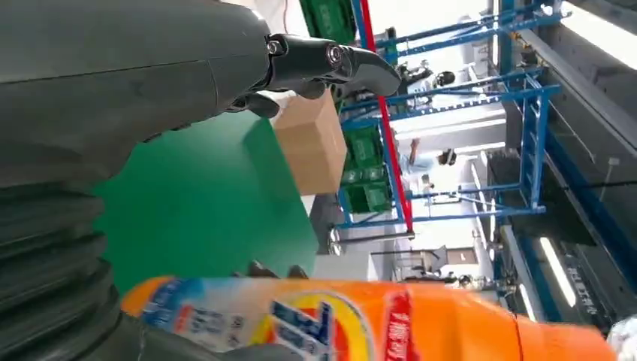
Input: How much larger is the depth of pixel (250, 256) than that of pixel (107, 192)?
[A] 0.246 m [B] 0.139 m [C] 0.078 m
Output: A
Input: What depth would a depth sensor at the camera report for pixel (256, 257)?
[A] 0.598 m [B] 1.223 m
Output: A
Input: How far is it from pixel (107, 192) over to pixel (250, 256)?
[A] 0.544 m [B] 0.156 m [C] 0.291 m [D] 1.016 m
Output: C
